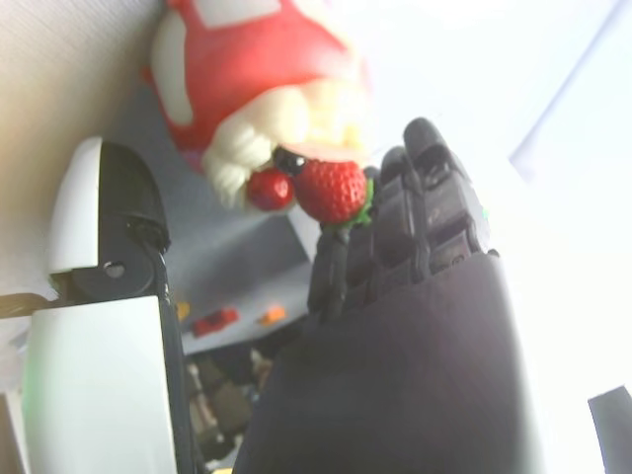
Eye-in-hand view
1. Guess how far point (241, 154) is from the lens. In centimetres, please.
9.1 centimetres
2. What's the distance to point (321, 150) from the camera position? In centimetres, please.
9.8 centimetres
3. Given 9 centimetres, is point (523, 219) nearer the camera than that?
no
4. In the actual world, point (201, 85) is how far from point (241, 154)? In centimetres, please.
2.2 centimetres
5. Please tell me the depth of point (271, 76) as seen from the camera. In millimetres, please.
88 millimetres
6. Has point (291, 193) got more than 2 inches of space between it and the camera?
yes
